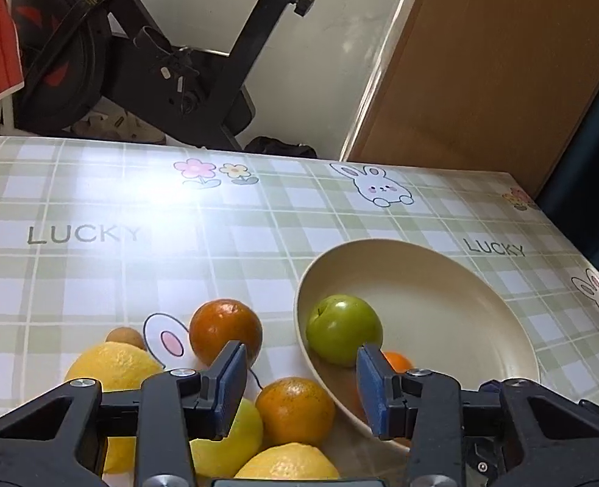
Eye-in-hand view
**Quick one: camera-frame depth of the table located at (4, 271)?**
about 0.267 m

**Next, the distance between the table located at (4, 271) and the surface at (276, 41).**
about 1.136 m

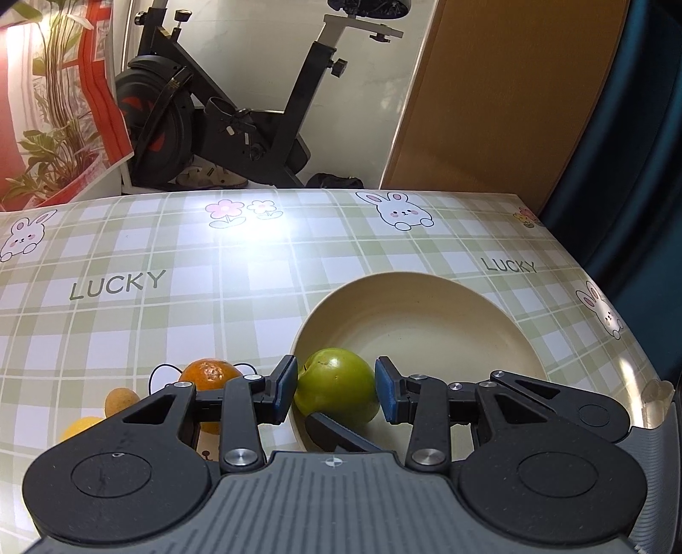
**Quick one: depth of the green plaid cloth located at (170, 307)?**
about 0.220 m

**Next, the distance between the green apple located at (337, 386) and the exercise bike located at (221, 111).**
about 0.723 m

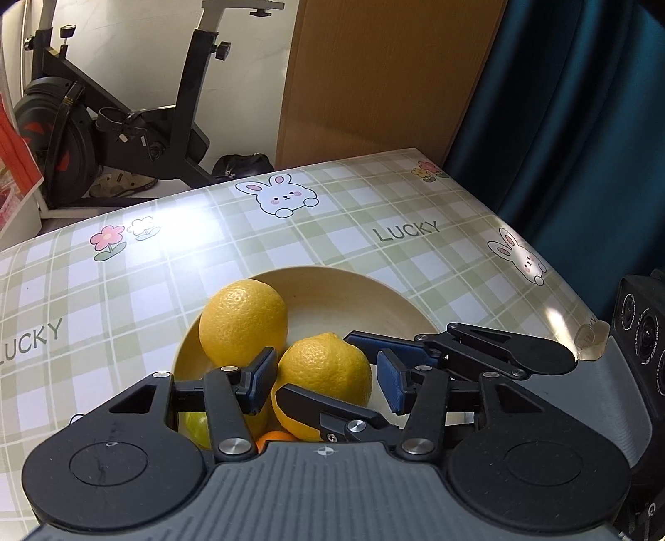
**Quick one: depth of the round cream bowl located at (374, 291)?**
about 0.241 m

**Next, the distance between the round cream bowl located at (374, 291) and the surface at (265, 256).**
about 0.104 m

